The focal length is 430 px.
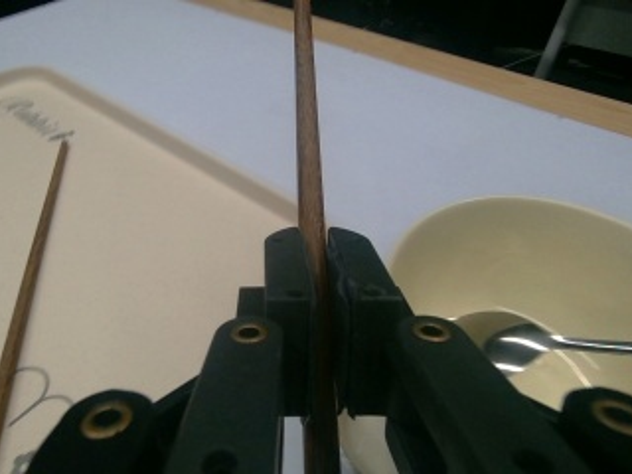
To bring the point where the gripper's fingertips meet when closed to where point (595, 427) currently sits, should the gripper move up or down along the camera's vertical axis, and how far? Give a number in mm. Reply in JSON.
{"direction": "down", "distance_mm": 17}

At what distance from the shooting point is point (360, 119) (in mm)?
357

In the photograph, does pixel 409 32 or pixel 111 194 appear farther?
pixel 409 32

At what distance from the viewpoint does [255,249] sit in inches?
9.97

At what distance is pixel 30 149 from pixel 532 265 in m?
0.346

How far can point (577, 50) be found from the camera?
62.99 inches

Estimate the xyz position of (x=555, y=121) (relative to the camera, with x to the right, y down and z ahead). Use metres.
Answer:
(0.192, -0.093, 0.364)

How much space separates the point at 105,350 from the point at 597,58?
2.028 m

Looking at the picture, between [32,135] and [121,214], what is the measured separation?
0.135m

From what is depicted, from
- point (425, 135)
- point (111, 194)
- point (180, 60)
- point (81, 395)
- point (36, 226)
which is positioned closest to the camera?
point (81, 395)

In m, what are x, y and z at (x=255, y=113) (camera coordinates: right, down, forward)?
(-0.051, -0.104, 0.358)

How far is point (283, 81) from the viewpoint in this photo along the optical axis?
1.305ft

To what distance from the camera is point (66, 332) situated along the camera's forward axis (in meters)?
0.209

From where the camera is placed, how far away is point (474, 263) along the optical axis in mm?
206

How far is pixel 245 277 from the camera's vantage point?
0.783 ft

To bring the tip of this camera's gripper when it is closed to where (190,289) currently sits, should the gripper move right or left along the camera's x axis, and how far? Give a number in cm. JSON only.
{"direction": "left", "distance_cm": 6.8}

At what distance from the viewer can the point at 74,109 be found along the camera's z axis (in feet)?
1.155

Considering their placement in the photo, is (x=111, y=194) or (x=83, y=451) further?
(x=111, y=194)

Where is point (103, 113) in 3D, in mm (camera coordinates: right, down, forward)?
(-178, -104, 344)

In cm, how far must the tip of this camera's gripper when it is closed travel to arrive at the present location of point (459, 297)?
12.2

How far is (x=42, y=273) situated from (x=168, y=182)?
0.324 ft

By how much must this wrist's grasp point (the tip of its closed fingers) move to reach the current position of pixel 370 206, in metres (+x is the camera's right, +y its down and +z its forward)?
(0.037, -0.027, 0.174)

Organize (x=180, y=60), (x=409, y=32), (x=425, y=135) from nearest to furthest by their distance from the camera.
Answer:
(x=425, y=135) → (x=180, y=60) → (x=409, y=32)

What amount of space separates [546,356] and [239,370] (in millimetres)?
193

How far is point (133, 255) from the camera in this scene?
0.246 meters

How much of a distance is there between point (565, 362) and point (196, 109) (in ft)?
1.031

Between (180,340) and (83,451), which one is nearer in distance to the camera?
(83,451)
